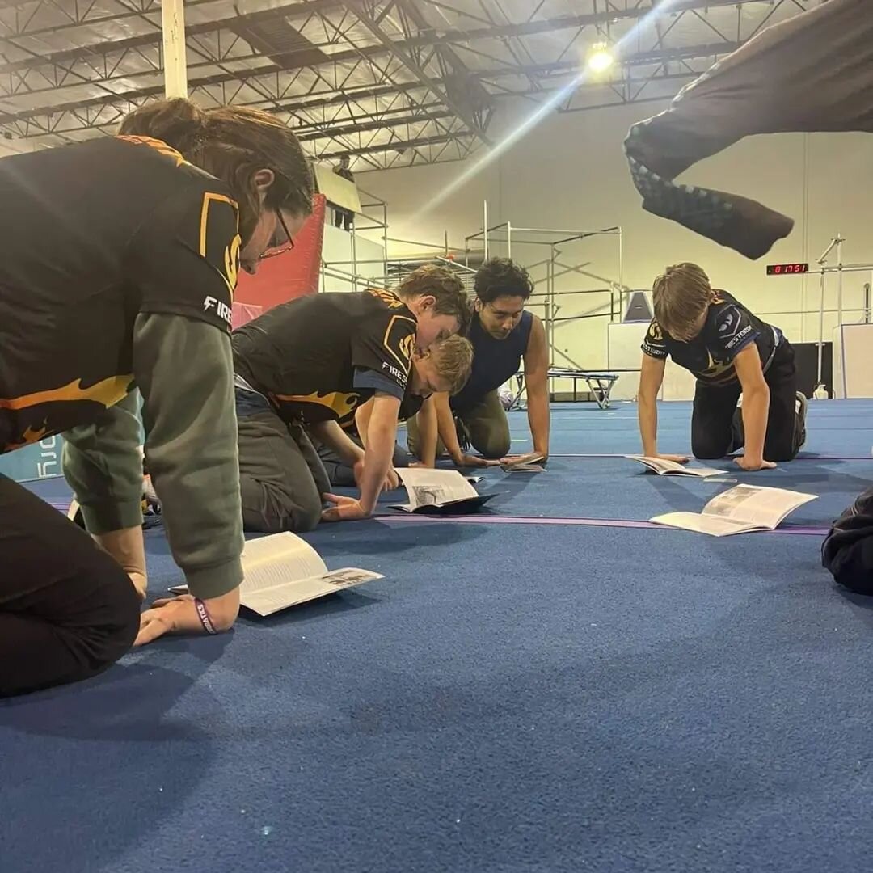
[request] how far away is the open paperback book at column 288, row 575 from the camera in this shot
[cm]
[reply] 145.5 cm
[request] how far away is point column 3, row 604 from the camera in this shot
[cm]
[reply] 115.7 cm
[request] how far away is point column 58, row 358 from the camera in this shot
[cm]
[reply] 116.6 cm
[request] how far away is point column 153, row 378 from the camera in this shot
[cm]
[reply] 116.4 cm
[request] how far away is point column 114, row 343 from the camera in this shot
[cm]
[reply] 118.7 cm
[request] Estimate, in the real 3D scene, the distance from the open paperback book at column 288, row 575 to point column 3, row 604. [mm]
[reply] 391 mm
